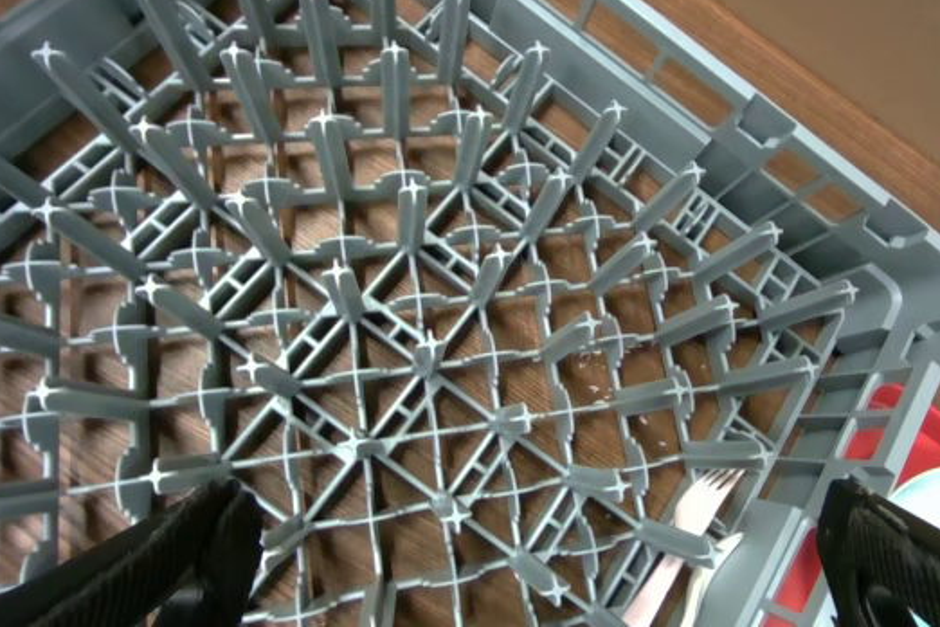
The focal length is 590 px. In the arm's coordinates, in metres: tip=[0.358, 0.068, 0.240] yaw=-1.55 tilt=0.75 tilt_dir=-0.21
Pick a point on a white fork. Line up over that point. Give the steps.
White fork: at (699, 507)
Spot straight below the gripper: (444, 480)
Error right in the picture ≈ 0.141 m
Error up in the picture ≈ -0.015 m
Picture right, in the arm's axes = (cos(yaw), sin(yaw)) = (cos(-1.55), sin(-1.55)) = (0.021, -1.000)
Picture up, in the arm's axes = (-sin(yaw), cos(yaw)) = (1.000, 0.021)
Move = error right × picture right + error up × picture up = 0.141 × (0.021, -1.000) + (-0.015) × (1.000, 0.021) = (-0.012, -0.141) m
Goal = tip + move = (0.358, 0.068) + (-0.012, -0.141) = (0.346, -0.073) m
Length of the move = √((-0.012)² + (-0.141)²) = 0.142 m
Already lined up (within 0.02 m)? 0.142 ≥ 0.02, so no
